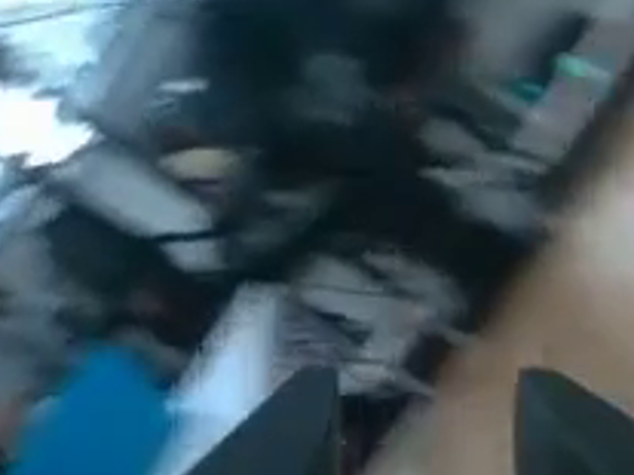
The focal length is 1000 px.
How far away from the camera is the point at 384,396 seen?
2.686 ft

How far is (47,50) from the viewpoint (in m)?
3.419

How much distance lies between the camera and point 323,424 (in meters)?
0.086

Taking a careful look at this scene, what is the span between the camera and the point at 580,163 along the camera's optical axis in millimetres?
804

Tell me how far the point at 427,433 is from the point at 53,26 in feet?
9.733

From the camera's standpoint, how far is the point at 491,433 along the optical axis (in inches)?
25.27

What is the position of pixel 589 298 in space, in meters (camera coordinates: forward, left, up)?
(0.636, -0.176, -0.040)

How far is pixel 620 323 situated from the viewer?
57.2cm

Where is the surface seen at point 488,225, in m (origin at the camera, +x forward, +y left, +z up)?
(0.809, -0.141, 0.010)

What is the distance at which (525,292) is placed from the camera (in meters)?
0.752

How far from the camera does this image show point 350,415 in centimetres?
82.8

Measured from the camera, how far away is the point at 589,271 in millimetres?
666

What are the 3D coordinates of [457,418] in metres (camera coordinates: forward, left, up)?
(0.709, -0.102, -0.130)
